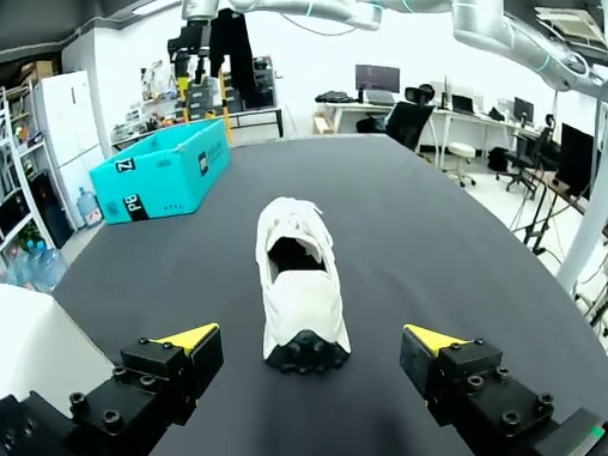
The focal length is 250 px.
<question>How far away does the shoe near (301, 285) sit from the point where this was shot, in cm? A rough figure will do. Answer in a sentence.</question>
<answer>The shoe near (301, 285) is at a depth of 19 cm.</answer>
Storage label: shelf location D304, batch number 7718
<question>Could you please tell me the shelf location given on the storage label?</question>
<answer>D304</answer>
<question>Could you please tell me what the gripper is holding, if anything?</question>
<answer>Nothing; it is empty.</answer>
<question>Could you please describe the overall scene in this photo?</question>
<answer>A single shoe rests on a dark tabletop in front of a robot's gripper, with an open-topped box further back on the table. Behind it is a bright room with desks, monitors, office chairs and shelves, and part of a robot arm is visible overhead.</answer>
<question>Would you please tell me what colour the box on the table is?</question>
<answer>The box is turquoise with some black labels.</answer>
